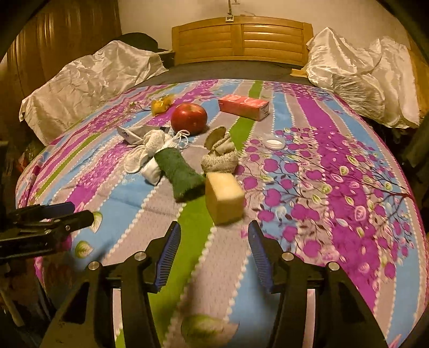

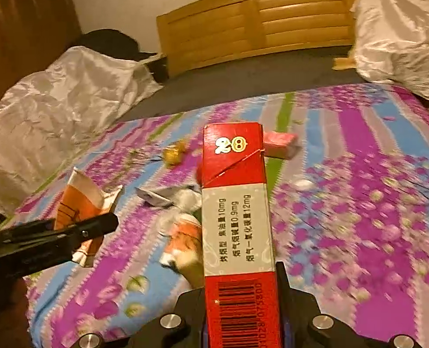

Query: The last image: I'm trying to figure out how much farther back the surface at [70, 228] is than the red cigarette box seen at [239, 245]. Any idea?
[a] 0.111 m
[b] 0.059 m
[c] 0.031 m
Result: [a]
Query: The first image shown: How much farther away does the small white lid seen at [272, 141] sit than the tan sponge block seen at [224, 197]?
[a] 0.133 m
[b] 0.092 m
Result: [a]
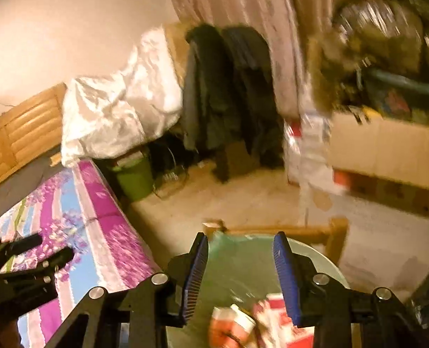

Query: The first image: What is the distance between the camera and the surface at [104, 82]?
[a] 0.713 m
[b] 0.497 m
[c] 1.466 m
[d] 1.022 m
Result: [d]
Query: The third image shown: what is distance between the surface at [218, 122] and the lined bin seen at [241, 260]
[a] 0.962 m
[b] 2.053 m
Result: [a]
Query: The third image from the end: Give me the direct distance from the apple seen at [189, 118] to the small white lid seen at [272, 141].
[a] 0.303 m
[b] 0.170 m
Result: [b]
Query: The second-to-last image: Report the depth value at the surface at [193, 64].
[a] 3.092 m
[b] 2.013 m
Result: [b]
